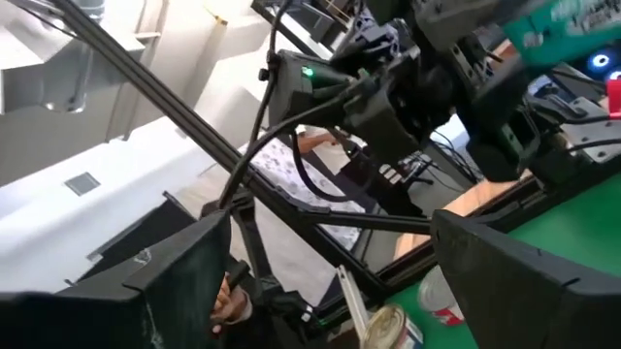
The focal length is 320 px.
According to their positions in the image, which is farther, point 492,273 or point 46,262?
point 46,262

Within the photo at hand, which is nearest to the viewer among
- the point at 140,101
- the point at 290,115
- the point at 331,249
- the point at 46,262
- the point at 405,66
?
the point at 405,66

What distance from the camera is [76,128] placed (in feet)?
10.113

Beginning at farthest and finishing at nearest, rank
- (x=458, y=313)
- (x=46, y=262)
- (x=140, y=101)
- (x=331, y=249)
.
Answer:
(x=140, y=101) → (x=46, y=262) → (x=331, y=249) → (x=458, y=313)

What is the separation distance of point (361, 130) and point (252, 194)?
41.9 centimetres

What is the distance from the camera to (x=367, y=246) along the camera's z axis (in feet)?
10.456

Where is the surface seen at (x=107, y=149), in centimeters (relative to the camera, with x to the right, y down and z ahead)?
(-222.4, -24.6, 345.3)

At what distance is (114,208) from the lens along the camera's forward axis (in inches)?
120.34

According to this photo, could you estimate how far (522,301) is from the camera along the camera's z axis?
0.069 m

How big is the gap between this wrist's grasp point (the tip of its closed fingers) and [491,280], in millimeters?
47

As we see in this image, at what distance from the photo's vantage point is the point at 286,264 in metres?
2.798

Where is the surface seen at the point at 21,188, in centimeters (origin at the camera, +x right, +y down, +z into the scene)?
(-259.8, 15.0, 282.5)

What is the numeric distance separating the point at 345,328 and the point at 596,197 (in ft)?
1.609

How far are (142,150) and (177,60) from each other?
1.101 meters

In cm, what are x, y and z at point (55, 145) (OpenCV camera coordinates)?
(-247.5, -25.6, 305.2)

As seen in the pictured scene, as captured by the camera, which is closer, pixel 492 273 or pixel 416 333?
pixel 492 273

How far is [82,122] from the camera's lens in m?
3.095

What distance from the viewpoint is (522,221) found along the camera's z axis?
43.5 centimetres

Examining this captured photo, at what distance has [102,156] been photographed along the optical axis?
11.044 feet

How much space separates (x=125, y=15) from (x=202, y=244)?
3.244 meters

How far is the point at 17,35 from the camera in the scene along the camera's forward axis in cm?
197.2

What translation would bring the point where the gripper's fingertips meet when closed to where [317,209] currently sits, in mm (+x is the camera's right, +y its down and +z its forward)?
(5, 50, 463)

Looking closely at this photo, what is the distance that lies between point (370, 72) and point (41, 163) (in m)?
3.834

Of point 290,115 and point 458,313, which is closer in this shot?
point 290,115

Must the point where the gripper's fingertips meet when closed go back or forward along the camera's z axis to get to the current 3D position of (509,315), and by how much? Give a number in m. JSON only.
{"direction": "back", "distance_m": 0.036}

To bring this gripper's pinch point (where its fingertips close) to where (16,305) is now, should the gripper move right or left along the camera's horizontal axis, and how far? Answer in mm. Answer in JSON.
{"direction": "left", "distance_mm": 43}

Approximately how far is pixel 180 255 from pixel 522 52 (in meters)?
0.212
